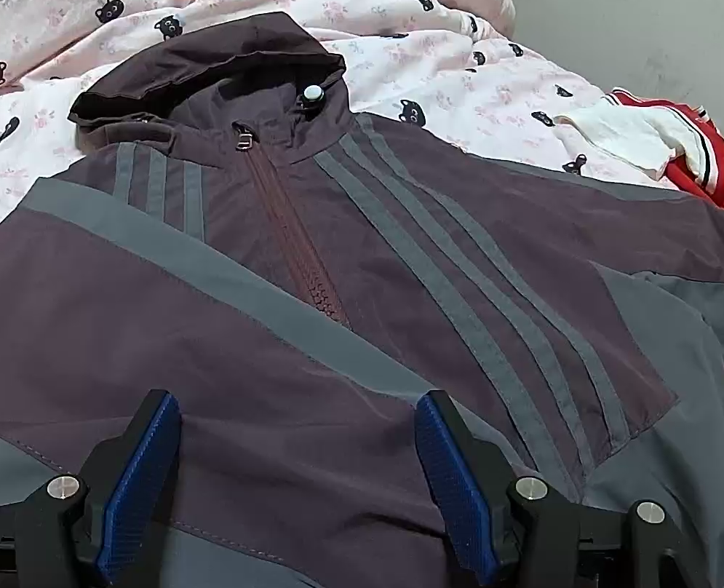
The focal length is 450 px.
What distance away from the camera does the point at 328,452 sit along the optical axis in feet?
0.363

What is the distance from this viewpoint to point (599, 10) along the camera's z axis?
1.068 metres

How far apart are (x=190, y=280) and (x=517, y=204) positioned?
17.5 cm

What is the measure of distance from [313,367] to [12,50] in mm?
472

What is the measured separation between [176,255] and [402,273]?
0.284ft

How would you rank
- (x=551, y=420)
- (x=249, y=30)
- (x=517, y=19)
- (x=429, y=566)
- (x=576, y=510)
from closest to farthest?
(x=576, y=510)
(x=429, y=566)
(x=551, y=420)
(x=249, y=30)
(x=517, y=19)

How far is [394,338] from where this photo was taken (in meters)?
0.155

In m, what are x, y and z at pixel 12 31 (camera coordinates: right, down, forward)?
(-0.350, -0.278, 0.296)

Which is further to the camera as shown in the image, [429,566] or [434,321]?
[434,321]

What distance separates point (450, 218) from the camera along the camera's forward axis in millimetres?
201

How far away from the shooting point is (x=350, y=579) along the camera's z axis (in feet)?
0.297

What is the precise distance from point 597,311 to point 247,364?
148mm

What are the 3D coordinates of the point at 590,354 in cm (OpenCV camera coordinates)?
(8.9, 2.3, 15.5)

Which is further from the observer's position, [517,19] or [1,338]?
[517,19]

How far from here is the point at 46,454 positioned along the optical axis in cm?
9.2

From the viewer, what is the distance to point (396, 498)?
0.104 m

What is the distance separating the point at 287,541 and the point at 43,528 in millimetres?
57

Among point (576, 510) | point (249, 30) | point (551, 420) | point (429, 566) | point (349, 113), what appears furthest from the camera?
point (249, 30)

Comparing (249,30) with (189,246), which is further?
(249,30)

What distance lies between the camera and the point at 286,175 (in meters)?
0.222

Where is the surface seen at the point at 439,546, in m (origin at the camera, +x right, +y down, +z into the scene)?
(0.021, 0.063, 0.098)

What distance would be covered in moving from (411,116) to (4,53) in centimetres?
42.2

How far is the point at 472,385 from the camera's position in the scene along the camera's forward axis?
14.6 centimetres
